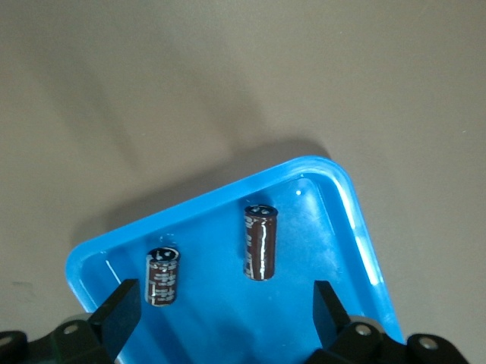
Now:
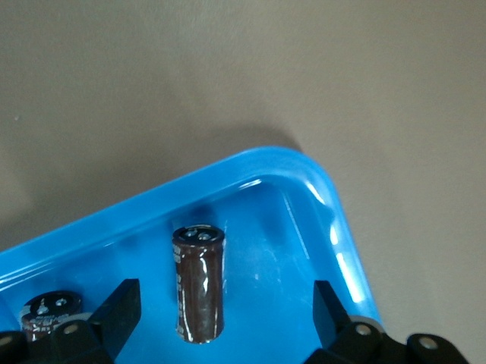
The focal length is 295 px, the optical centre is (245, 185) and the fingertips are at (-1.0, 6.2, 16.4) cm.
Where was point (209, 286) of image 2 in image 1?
[267, 244]
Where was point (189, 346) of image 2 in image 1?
[252, 282]
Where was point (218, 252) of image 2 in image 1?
[274, 222]
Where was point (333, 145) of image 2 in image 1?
[351, 152]
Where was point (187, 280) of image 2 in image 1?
[254, 239]
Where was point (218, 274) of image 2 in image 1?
[273, 237]
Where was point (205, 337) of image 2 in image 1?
[263, 277]
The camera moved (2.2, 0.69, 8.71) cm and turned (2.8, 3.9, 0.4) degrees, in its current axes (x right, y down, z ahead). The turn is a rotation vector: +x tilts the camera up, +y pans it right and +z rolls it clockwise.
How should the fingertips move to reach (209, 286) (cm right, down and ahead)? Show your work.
In image 1: (267, 244)
Lens distortion: small
Without the rotation = (267, 244) rotated by (-2.8, -3.9, -0.4) degrees = (247, 259)
Parallax in x = 247 − 209 = 38 px
Pixels from centre = 247 − 245 = 2 px
Depth = (focal length × move right − pixels from centre × move ahead) / parallax = (295 × 2.2 − 2 × 8.71) / 38 = (649 − 17.42) / 38 = 631.58 / 38 = 16.6 cm
Right of the camera = (x − centre x) × depth / focal length = (209 − 245) × 16.6 / 295 = -2.0 cm
Down from the camera = (y − centre y) × depth / focal length = (286 − 185) × 16.6 / 295 = 5.7 cm
Offset = (right, down, depth) − fingertips = (-2.0, 5.7, 16.6) − (-1.0, 6.2, 16.4) = (-1.0, -0.5, 0.2) cm
Between the fingers? yes
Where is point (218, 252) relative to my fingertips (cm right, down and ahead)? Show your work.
In image 1: (274, 222)
Lens distortion: small
Without the rotation = (274, 222) rotated by (-2.8, -3.9, -0.4) degrees = (254, 236)
Parallax in x = 254 − 218 = 36 px
Pixels from centre = 254 − 245 = 9 px
Depth = (focal length × move right − pixels from centre × move ahead) / parallax = (295 × 2.2 − 9 × 8.71) / 36 = (649 − 78.39) / 36 = 570.61 / 36 = 15.9 cm
Right of the camera = (x − centre x) × depth / focal length = (218 − 245) × 15.9 / 295 = -1.5 cm
Down from the camera = (y − centre y) × depth / focal length = (252 − 185) × 15.9 / 295 = 3.6 cm
Offset = (right, down, depth) − fingertips = (-1.5, 3.6, 15.9) − (-1.0, 6.2, 16.4) = (-0.5, -2.6, -0.5) cm
Between the fingers? no
